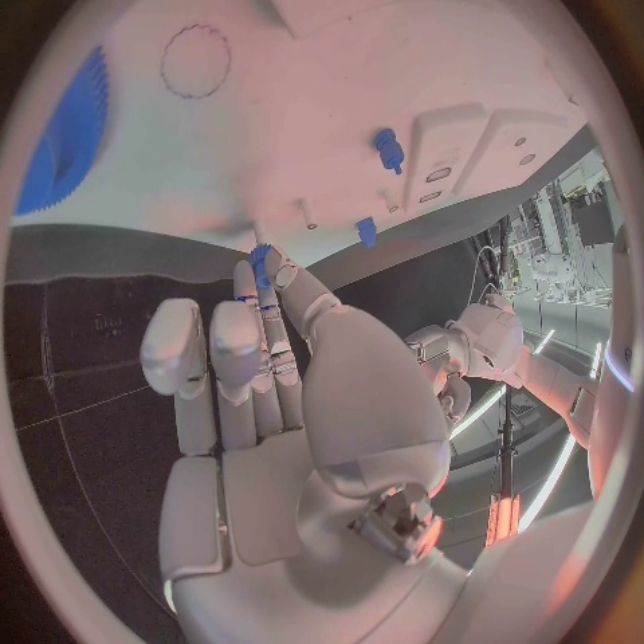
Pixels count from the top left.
Q1. So is point (369, 238) further from the camera than 12 inches, would you say? Return a boolean.
A1. false

Q2. How far is it from point (340, 124) over to point (250, 167)? Use inches. Round it. Say it as you would aloud.
A2. two inches

Q3. Based on this photo, what's the distance between point (260, 164) and point (223, 256)? Use inches. Round it. Say it as you would aloud.
A3. four inches

Q4. From where this photo was taken, how far away is point (250, 167)? Use inches. Round it. Say it as you would aloud.
A4. three inches

